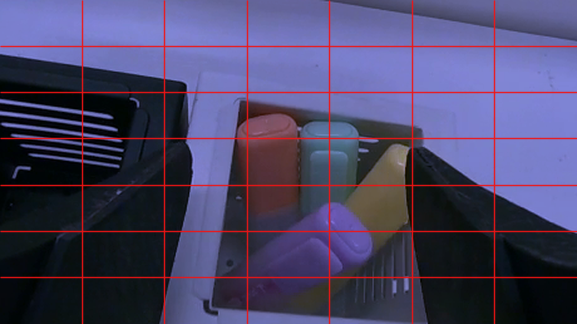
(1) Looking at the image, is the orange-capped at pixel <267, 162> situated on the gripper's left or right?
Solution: Left.
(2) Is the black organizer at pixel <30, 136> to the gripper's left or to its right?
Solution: Left.
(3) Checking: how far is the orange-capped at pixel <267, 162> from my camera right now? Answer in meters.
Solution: 0.185 m.
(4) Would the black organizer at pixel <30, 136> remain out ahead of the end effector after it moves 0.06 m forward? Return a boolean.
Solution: False
